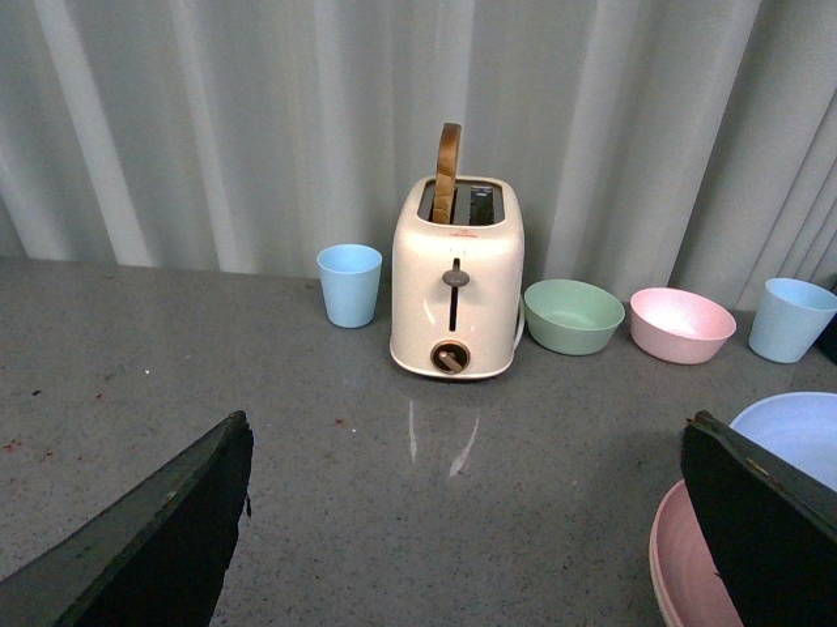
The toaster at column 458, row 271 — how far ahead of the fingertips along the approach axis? 0.343m.
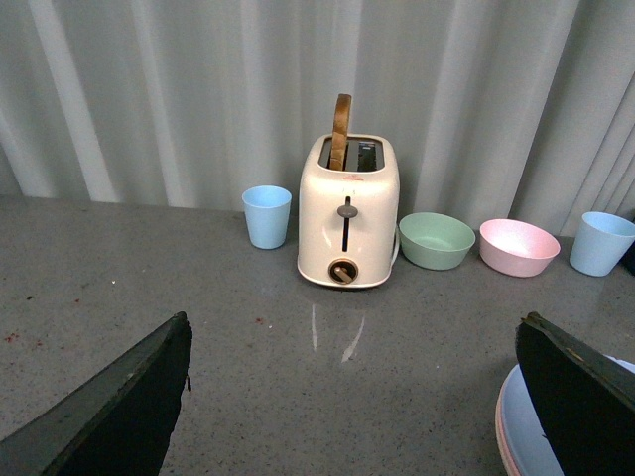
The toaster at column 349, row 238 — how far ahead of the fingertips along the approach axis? 0.355m.
